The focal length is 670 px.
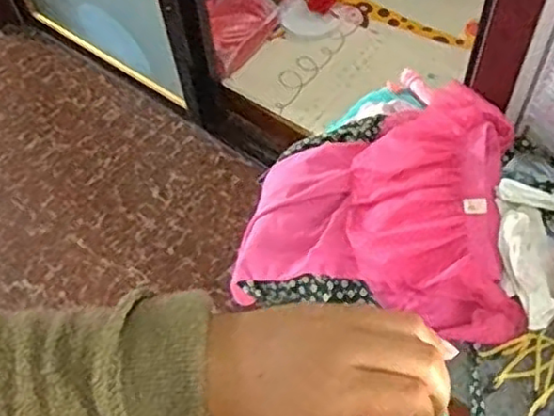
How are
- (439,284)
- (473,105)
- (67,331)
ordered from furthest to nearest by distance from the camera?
(473,105)
(439,284)
(67,331)

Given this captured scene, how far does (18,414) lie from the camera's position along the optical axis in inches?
14.39

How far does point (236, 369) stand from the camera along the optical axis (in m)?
0.345

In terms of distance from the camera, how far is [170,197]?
6.264 ft

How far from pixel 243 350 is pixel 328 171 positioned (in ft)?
2.357

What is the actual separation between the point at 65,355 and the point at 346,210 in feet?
2.251

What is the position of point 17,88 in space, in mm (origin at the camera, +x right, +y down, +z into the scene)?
(-831, -386, 2186)

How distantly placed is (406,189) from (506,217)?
147 mm

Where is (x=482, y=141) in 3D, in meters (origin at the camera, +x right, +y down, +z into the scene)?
(0.309, -0.099, 0.985)

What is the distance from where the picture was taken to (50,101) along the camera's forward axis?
2.145 metres

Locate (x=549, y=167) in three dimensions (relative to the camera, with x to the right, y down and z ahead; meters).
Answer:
(0.443, -0.066, 1.064)

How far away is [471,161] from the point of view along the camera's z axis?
968 mm

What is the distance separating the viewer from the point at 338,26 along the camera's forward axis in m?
2.025

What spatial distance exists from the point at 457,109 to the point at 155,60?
130.8 cm

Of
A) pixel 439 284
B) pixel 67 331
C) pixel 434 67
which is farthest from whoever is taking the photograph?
pixel 434 67

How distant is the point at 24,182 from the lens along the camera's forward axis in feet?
6.512

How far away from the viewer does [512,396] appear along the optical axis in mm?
909

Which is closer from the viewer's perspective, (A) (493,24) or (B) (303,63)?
(A) (493,24)

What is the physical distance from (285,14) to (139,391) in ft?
6.010

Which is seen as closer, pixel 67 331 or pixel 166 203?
pixel 67 331

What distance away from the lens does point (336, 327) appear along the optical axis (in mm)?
342

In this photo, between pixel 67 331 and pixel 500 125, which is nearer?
pixel 67 331

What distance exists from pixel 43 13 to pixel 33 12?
1.41 inches
